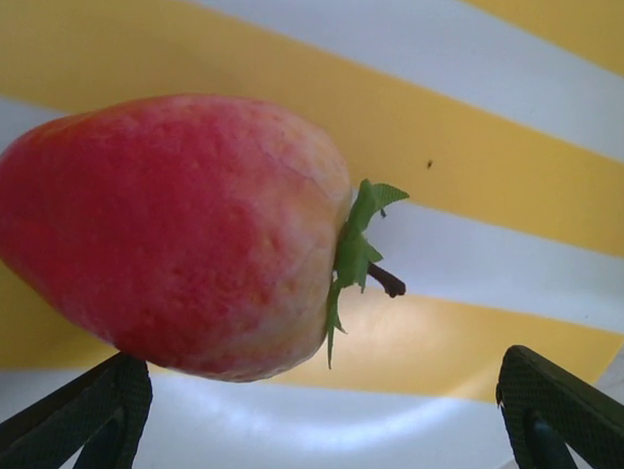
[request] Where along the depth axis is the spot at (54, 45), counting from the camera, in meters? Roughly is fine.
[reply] 0.10m
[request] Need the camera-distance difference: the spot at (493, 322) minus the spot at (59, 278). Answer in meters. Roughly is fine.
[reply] 0.07m
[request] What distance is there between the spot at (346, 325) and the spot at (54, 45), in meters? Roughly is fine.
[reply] 0.11m
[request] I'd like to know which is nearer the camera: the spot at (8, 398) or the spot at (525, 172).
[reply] the spot at (8, 398)
